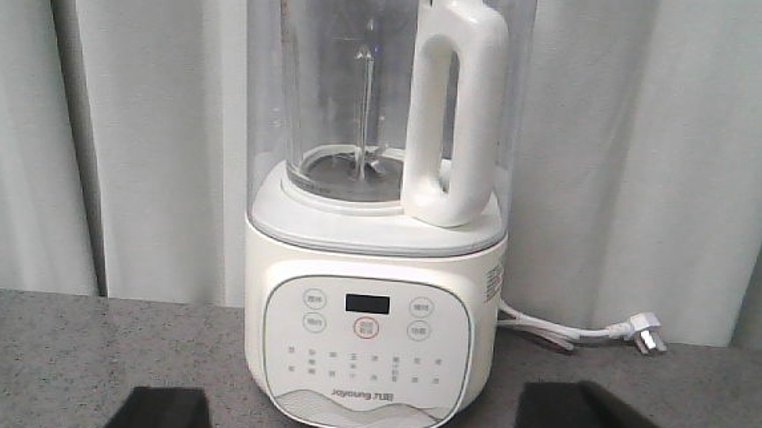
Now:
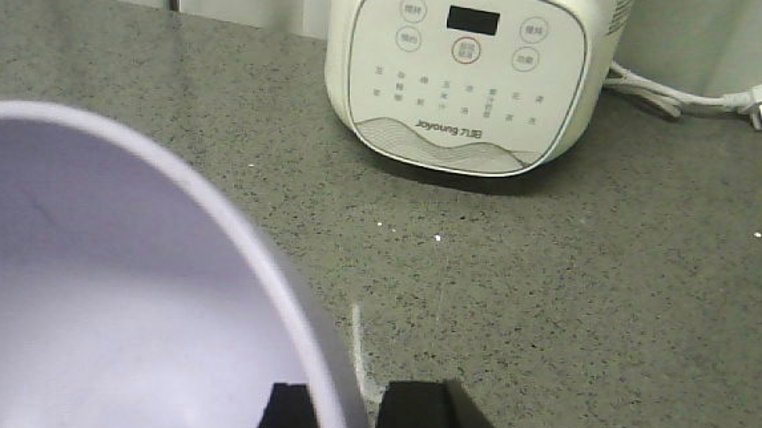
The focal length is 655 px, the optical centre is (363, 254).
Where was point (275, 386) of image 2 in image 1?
out of view
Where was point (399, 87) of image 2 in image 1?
[311, 362]
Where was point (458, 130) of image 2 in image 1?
[371, 395]
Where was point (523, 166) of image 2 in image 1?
[436, 422]
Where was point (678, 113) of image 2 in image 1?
[572, 346]
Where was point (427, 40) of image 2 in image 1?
[331, 322]
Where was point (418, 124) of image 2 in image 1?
[333, 392]
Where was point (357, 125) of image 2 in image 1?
[276, 399]
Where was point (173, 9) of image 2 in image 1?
[101, 294]
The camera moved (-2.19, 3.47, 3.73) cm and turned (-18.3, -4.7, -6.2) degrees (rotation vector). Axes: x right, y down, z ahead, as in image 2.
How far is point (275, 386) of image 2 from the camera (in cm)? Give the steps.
Same point in image 1: out of view, so can't triangulate
Estimated depth ≈ 10.8 cm
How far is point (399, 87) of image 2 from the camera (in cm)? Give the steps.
Same point in image 1: (311, 362)
Lens distortion: small
Without the rotation = (311, 362) rotated by (18.3, 4.7, 6.2) degrees = (365, 148)
Shift in y = 148 - 87 = 61 px
Pixels from centre = 148 - 254 = -106 px
Depth = (focal length × move down - pixels from centre × move ahead) / shift = (655 × 3.47 - (-106) × 3.73) / 61 = (2272.85 - (-395.38)) / 61 = 2668.23 / 61 = 43.7 cm
